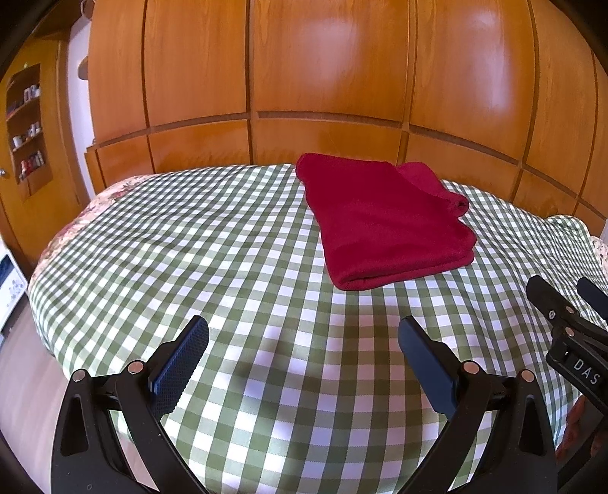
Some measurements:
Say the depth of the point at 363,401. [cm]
15.6

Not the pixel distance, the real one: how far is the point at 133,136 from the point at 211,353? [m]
0.828

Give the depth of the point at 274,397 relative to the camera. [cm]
15.9

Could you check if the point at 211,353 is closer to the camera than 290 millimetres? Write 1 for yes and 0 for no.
1

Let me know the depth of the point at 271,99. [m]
0.487

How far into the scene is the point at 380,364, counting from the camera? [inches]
7.1

